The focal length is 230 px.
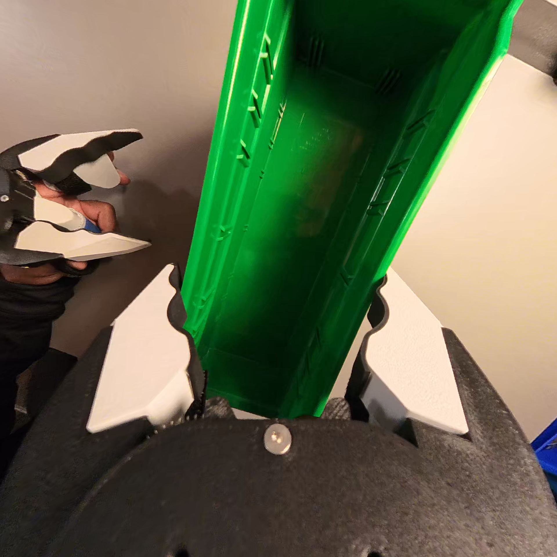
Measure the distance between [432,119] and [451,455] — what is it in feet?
0.45

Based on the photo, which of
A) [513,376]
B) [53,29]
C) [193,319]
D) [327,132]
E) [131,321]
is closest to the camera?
[131,321]

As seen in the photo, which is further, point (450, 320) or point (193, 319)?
point (450, 320)

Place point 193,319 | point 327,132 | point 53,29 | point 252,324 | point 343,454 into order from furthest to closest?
1. point 53,29
2. point 252,324
3. point 327,132
4. point 193,319
5. point 343,454

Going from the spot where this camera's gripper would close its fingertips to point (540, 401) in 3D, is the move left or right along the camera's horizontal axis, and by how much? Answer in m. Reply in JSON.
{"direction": "right", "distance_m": 0.393}

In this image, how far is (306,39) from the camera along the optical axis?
0.15m

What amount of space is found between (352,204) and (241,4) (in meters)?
0.12

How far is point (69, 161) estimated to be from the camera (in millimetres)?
212

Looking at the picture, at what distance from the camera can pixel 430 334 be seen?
83 mm

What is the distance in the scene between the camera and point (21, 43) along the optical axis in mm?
254

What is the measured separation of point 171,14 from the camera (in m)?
0.24

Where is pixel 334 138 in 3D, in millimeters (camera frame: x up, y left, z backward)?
(106, -43, -176)

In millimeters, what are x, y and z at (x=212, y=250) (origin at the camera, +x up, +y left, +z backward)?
(16, 39, -138)

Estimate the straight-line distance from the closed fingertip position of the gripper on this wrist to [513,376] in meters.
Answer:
0.42

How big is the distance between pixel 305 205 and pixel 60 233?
19.9 cm

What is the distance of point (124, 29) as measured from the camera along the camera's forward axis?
0.25 metres

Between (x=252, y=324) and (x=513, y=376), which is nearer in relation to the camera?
(x=252, y=324)

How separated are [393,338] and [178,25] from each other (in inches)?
14.14

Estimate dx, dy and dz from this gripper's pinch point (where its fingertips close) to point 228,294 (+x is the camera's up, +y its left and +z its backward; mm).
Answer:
(-29, 44, -58)

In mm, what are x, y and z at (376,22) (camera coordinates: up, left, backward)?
(136, -52, -124)

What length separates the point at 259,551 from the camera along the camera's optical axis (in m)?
0.04

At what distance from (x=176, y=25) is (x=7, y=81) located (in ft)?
0.67

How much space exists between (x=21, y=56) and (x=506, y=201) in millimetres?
574

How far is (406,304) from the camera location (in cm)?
9.6

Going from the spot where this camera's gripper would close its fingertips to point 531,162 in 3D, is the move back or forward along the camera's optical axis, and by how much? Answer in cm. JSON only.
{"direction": "forward", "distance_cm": 11.1}

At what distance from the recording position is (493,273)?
301 millimetres
